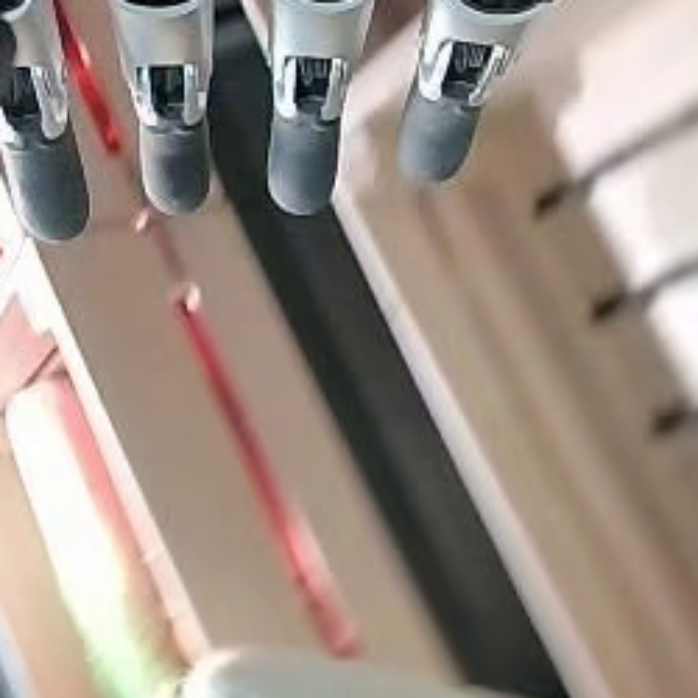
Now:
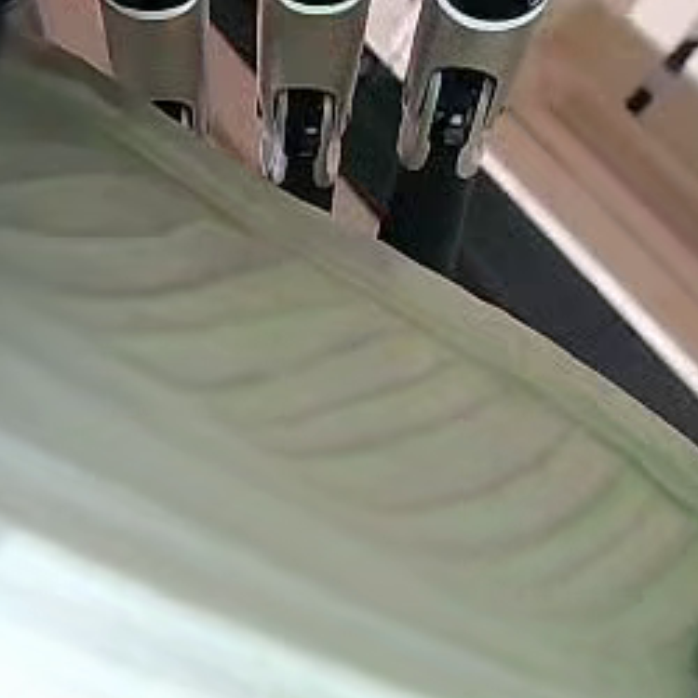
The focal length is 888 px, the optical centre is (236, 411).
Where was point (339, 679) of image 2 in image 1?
out of view
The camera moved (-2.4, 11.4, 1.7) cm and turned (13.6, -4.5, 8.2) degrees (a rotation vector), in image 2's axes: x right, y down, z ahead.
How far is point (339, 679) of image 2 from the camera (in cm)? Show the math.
In image 1: out of view, so can't triangulate
Depth by eye ~ 10.5 cm
